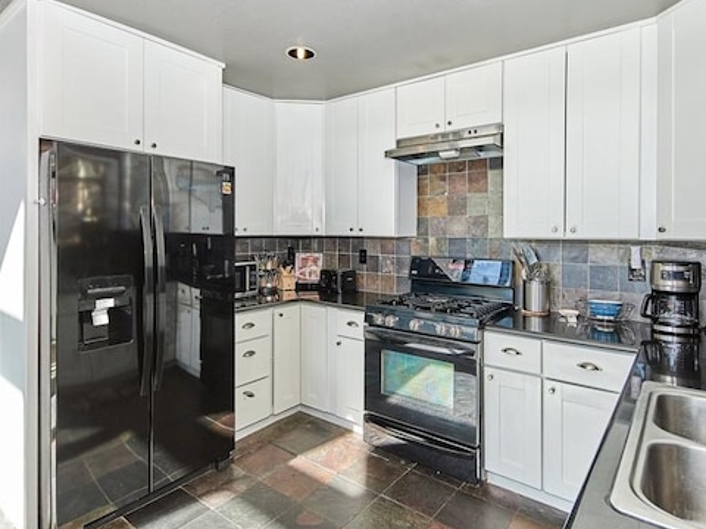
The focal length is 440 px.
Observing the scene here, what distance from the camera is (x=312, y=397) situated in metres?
3.32

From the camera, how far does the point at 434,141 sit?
9.07ft

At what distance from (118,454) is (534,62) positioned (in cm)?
299

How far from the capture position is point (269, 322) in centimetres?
310

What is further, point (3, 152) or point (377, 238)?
point (377, 238)

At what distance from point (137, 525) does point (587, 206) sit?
110 inches

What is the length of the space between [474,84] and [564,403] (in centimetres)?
190

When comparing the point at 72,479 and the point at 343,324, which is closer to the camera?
the point at 72,479

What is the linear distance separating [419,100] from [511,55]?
0.63 metres

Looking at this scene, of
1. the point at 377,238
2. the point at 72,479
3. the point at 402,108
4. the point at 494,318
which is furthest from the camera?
the point at 377,238

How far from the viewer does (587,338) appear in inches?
83.5

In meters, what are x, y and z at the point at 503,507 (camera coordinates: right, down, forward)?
(0.77, 1.24, 2.29)

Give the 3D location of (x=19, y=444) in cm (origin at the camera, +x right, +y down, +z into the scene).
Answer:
(-146, 79, 194)

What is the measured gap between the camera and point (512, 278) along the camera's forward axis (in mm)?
2883

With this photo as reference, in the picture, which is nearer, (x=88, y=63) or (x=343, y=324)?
(x=88, y=63)

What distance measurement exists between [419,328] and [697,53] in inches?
72.7

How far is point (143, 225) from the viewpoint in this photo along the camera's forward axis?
2.10m

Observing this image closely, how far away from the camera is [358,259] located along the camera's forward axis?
147 inches

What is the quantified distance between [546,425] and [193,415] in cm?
186

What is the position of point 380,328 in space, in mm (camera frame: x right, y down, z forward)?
(172, 401, 2791)

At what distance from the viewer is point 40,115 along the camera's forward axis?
72.7 inches

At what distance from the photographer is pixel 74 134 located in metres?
1.95

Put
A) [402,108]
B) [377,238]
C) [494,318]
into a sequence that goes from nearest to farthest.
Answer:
[494,318], [402,108], [377,238]
